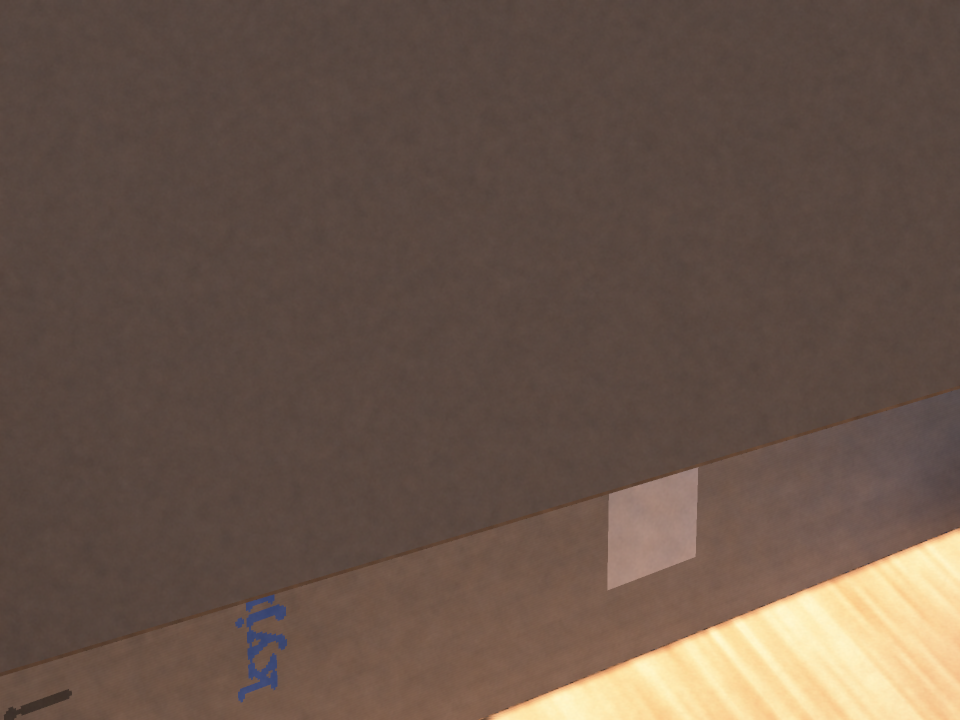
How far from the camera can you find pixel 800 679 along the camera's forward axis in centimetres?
46.0

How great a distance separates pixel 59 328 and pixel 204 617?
155mm

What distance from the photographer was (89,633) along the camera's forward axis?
0.886ft

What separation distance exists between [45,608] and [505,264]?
2.12 inches

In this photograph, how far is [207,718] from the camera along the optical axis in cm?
41.4

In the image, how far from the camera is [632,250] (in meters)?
0.291

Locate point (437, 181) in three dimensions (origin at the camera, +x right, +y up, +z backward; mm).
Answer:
(-4, 16, -275)

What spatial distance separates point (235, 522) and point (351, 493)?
0.012 m

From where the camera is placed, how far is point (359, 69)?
0.266 m

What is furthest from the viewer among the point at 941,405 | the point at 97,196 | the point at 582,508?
the point at 941,405

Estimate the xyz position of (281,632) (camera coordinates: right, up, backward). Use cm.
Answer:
(-2.8, -3.8, -41.8)

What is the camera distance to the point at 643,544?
0.458 metres

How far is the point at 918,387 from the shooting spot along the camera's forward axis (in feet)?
1.047

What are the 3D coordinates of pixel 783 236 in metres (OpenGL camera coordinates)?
(0.030, 0.012, -0.301)

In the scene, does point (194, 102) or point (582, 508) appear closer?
point (194, 102)

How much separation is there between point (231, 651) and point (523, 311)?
0.140 meters

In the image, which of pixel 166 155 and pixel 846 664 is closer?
pixel 166 155

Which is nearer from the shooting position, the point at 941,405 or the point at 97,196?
the point at 97,196

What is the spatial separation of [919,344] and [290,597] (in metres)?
0.128

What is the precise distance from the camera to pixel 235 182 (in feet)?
0.861

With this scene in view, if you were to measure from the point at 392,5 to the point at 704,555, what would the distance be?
8.50 inches

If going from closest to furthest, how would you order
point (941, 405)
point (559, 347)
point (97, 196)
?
1. point (97, 196)
2. point (559, 347)
3. point (941, 405)

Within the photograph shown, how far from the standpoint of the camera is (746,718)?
0.449 meters
